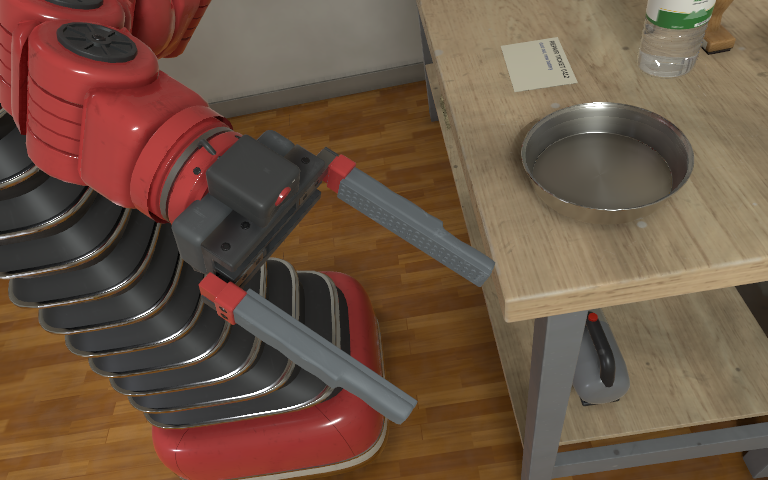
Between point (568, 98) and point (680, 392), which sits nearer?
point (568, 98)

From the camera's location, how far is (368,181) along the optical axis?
31.6 cm

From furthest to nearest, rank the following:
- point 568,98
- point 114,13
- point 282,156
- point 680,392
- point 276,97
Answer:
point 276,97 → point 680,392 → point 568,98 → point 114,13 → point 282,156

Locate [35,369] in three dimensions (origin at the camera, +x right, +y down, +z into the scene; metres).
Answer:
(-1.023, 0.380, 1.606)

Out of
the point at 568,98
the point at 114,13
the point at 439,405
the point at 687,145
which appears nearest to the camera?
the point at 114,13

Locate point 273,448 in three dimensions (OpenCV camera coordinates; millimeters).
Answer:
(-227, 428, 1124)

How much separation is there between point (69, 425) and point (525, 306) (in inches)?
57.10

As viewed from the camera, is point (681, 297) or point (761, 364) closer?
point (761, 364)

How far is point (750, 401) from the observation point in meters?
0.991

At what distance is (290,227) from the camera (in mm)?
316

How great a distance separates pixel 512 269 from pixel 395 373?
0.978 meters

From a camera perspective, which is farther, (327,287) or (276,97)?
(276,97)

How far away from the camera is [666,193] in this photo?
50.3 centimetres

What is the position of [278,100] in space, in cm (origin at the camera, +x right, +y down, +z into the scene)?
(-43.3, -57.3, 224.8)

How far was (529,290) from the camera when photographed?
0.474m

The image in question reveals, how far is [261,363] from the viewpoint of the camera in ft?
3.470

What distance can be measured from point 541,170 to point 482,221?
0.266 feet

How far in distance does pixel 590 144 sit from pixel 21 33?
0.486 m

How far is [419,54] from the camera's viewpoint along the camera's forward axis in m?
2.162

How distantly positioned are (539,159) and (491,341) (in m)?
0.942

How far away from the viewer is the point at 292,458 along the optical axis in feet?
3.770

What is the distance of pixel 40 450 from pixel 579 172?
1540 millimetres

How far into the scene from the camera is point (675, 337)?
109.3cm
